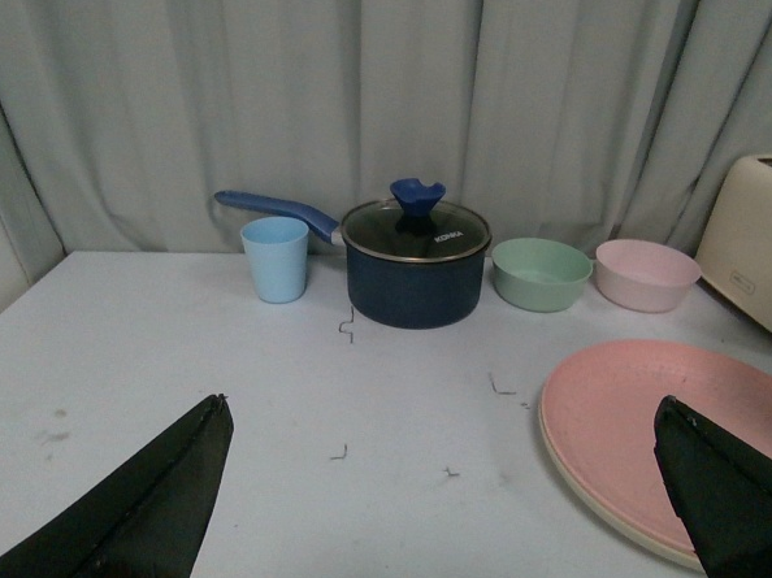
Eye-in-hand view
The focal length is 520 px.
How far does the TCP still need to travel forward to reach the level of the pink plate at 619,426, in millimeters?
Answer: ~242 mm
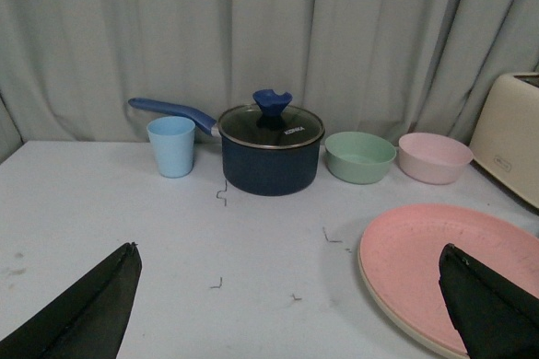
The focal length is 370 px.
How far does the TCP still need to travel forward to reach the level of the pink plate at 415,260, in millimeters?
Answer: ~250 mm
